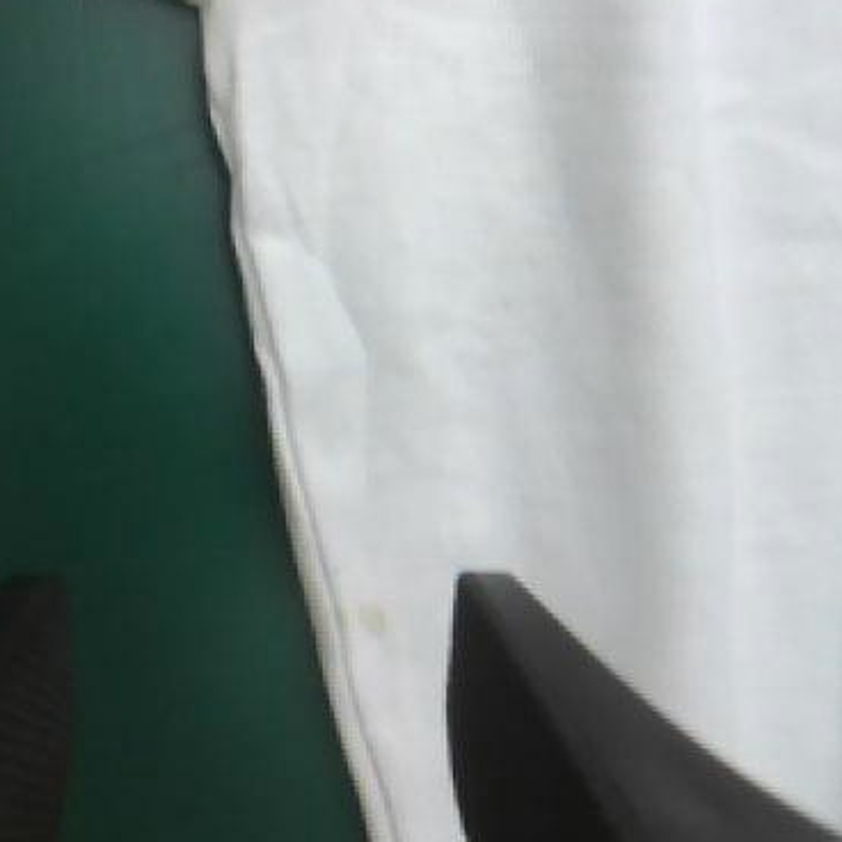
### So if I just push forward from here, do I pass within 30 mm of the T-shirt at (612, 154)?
no

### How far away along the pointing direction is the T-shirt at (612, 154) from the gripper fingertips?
Looks like 7.6 cm.

